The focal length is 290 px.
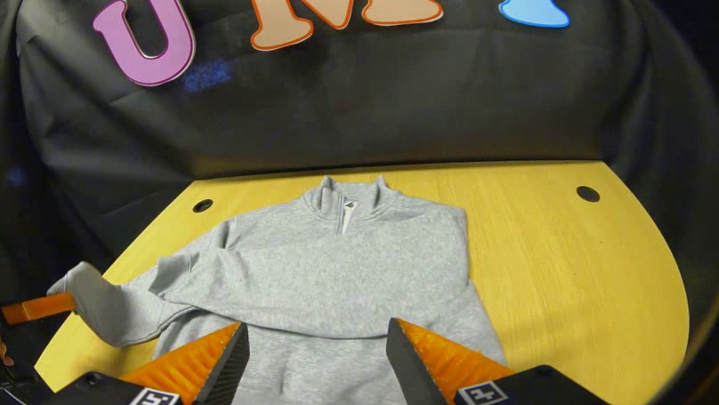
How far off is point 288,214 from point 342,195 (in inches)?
4.29

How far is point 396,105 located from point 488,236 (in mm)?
332

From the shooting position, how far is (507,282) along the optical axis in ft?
1.088

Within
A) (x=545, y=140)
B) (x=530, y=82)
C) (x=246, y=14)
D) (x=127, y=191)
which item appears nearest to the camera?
(x=246, y=14)

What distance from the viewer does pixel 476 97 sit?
51.6 cm

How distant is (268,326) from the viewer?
0.296 meters

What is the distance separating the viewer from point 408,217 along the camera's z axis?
1.498ft

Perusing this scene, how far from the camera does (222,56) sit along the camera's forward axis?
0.466 metres

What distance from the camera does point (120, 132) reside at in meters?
0.541

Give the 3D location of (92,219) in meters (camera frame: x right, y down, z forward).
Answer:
(-0.908, 0.062, 0.663)

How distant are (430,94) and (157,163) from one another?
2.274ft

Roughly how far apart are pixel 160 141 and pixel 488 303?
0.781 metres

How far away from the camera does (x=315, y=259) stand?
41.8 cm

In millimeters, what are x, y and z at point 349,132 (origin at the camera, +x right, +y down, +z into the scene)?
(-18, -168, 588)

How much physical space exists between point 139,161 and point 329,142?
52.1 cm

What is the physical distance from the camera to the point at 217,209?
57.5 cm

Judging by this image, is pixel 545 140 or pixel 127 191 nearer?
pixel 545 140

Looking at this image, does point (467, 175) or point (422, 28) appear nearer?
point (422, 28)

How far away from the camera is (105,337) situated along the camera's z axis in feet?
0.781

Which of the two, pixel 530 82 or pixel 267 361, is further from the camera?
pixel 530 82

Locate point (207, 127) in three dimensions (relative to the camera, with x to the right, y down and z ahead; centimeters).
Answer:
(-34.1, -19.9, 57.0)

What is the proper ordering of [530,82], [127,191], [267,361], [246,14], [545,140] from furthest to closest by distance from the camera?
[127,191] → [545,140] → [530,82] → [246,14] → [267,361]

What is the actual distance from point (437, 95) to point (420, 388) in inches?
21.94
